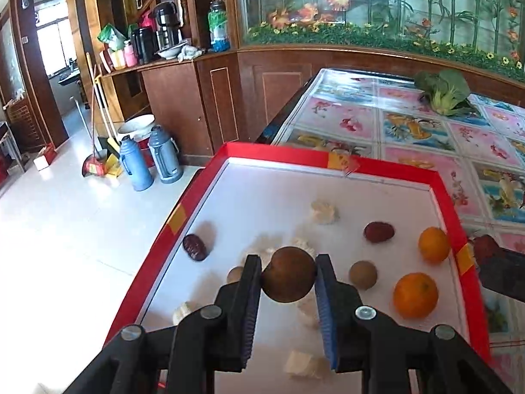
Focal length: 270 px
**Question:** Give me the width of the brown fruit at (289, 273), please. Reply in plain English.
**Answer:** Looks like 2.2 cm.

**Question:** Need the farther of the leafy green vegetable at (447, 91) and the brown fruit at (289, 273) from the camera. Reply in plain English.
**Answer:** Farther: the leafy green vegetable

